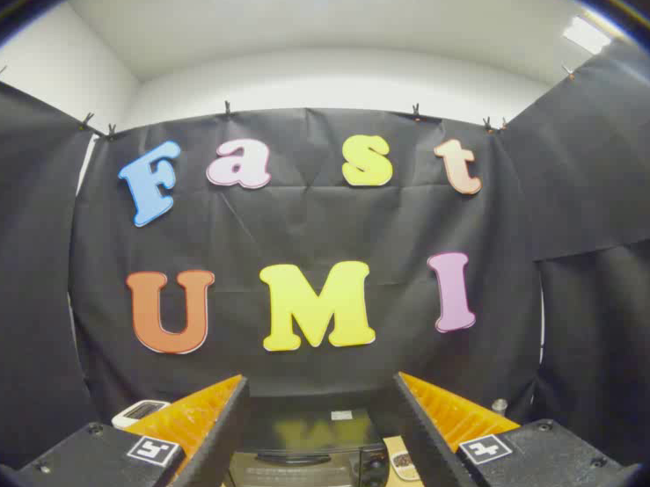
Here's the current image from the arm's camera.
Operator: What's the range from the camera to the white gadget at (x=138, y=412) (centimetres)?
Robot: 51.4 centimetres
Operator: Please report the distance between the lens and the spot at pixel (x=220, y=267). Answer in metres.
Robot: 0.835 metres
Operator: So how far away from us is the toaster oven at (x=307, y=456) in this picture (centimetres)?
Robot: 37.0 centimetres
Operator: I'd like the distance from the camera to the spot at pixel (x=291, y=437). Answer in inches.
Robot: 18.1 inches
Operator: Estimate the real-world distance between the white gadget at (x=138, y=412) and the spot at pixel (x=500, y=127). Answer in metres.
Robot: 1.993 metres
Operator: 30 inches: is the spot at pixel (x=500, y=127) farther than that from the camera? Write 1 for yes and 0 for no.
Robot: 1
